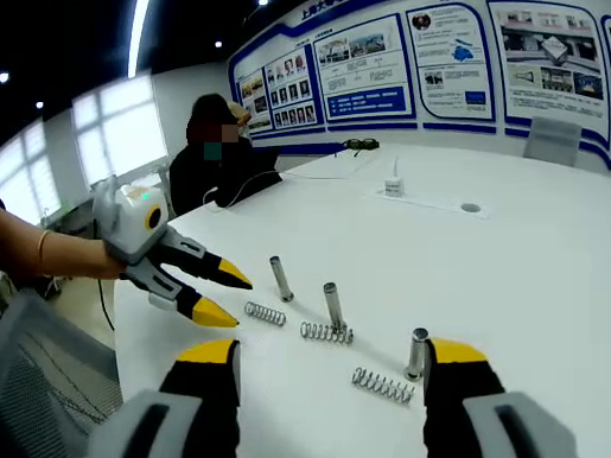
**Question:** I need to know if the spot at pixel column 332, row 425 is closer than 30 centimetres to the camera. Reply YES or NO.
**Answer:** YES

